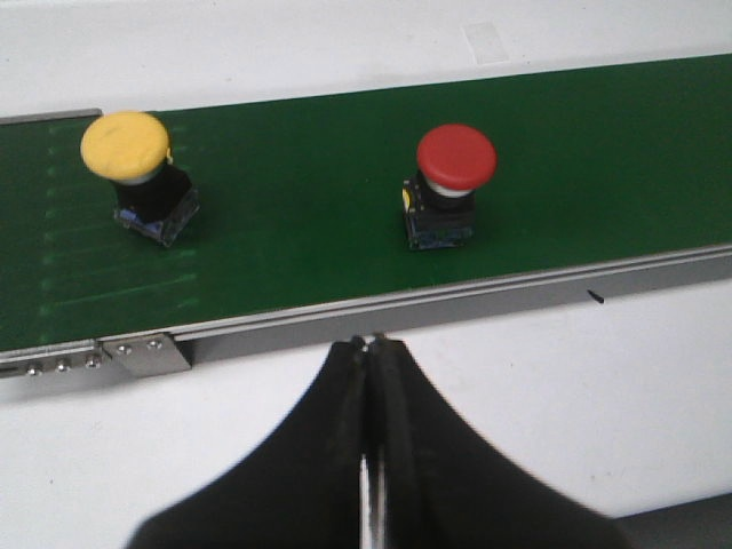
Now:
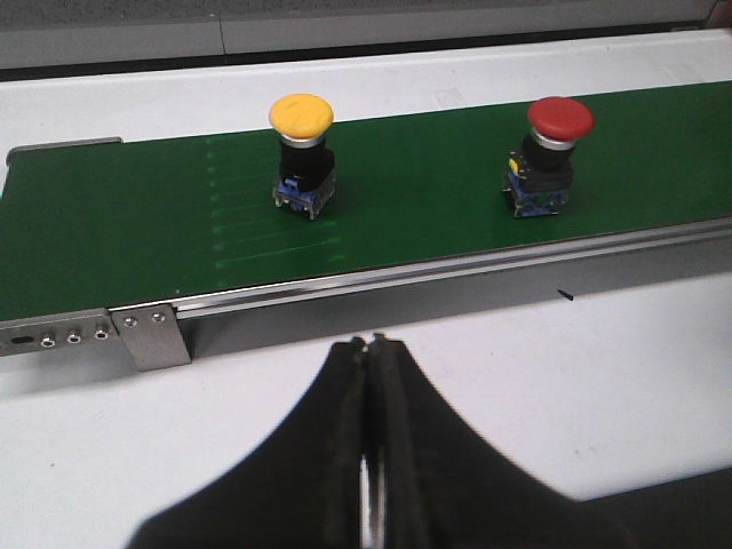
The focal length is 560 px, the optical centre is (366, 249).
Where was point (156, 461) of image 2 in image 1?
[159, 481]
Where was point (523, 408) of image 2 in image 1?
[541, 429]
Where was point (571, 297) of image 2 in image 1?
[601, 300]
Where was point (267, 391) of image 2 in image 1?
[273, 403]
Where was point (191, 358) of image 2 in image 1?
[191, 365]
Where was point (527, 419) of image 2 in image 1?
[545, 441]
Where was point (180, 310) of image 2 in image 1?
[178, 335]
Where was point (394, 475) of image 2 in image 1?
on the gripper
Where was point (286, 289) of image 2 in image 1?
[296, 313]
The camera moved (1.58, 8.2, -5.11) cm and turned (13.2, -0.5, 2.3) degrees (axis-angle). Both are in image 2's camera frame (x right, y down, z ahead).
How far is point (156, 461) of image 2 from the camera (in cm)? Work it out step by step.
Same point in image 1: (159, 481)
Lens distortion: small
Corrected for the turn = (159, 481) rotated by (-13.2, 0.5, -2.3) degrees = (150, 660)
Disparity in y = 660 - 461 = 199 px
Pixels from centre = 660 - 249 = 411 px
Depth = (focal length * move down - pixels from centre * move ahead) / disparity = (560 * 8.2 - 411 * (-5.11)) / 199 = (4592 - (-2100.21)) / 199 = 6692.21 / 199 = 33.6 cm
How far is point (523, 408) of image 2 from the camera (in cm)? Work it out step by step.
Same point in image 1: (541, 429)
Lens distortion: small
Corrected for the turn = (541, 429) rotated by (-13.2, 0.5, -2.3) degrees = (577, 578)
Disparity in y = 578 - 408 = 170 px
Pixels from centre = 578 - 249 = 329 px
Depth = (focal length * move down - pixels from centre * move ahead) / disparity = (560 * 8.2 - 329 * (-5.11)) / 170 = (4592 - (-1681.19)) / 170 = 6273.19 / 170 = 36.9 cm
